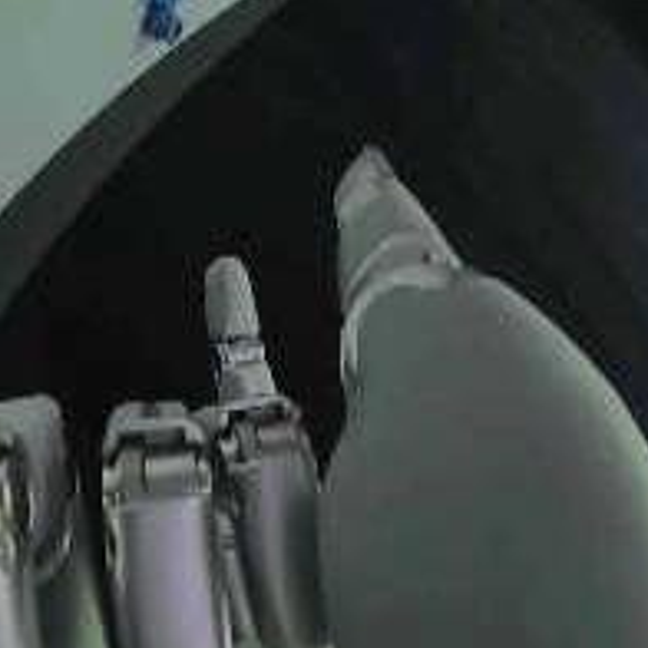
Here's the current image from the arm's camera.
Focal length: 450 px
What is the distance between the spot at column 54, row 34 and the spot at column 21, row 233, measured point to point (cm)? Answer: about 12.1 cm
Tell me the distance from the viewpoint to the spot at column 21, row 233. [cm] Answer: about 26.0 cm
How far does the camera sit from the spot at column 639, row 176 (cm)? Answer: about 154.8 cm
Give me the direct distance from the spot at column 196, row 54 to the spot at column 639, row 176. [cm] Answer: about 187.7 cm
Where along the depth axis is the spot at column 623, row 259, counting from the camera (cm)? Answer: about 130.2 cm
